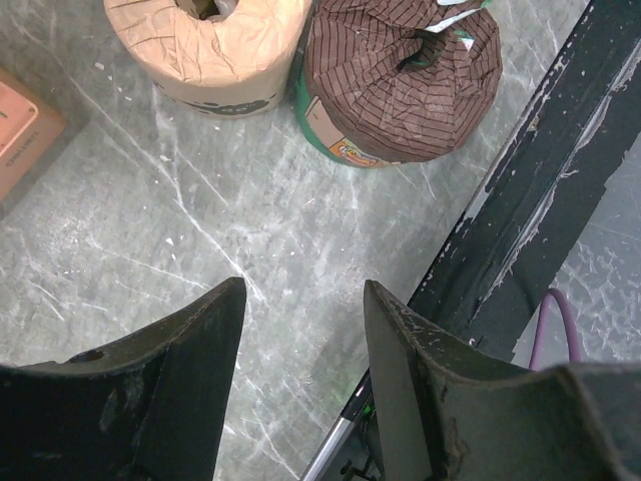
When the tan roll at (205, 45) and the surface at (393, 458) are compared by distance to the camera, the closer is the surface at (393, 458).
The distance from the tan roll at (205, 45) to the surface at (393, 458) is 20.9 cm.
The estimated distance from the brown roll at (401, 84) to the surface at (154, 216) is 21.8 cm.
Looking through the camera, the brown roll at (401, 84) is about 21.5 cm away.
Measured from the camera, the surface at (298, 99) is 28.7 cm away.
